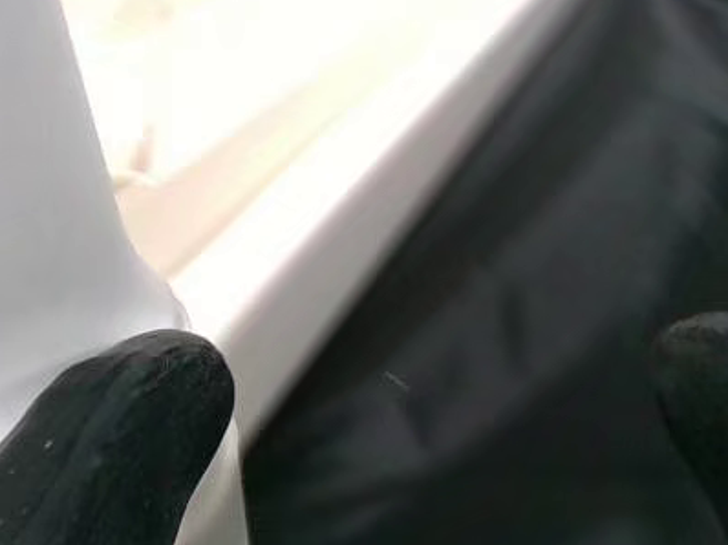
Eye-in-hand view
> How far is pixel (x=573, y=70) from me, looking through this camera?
36.4 cm
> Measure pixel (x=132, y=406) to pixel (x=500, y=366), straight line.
12.9 cm
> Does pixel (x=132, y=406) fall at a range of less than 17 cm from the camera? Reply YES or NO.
YES
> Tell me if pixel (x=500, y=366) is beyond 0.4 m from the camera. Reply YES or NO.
NO
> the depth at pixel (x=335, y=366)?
19.1 cm
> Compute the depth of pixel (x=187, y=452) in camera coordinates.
8.2 cm
